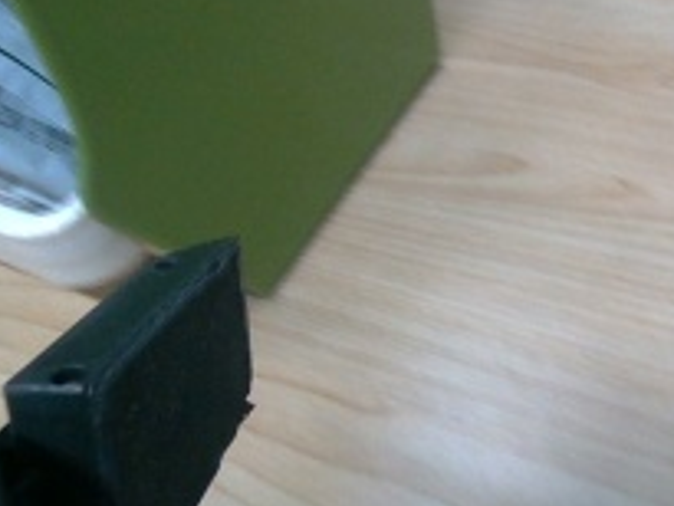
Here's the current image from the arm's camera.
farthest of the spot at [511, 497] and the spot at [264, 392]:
the spot at [264, 392]
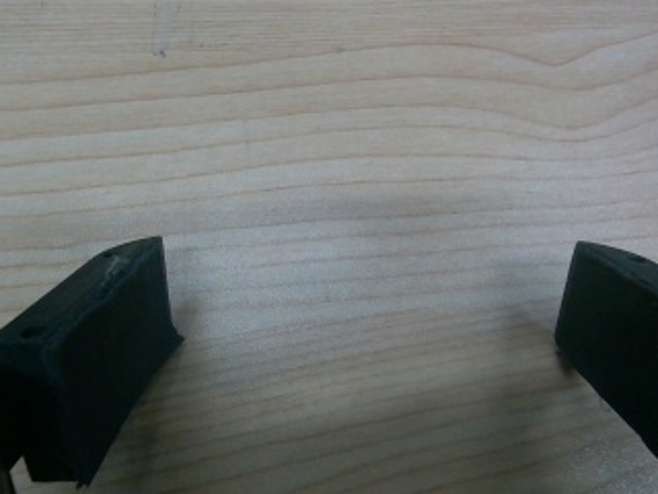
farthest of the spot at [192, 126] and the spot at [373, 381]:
the spot at [192, 126]
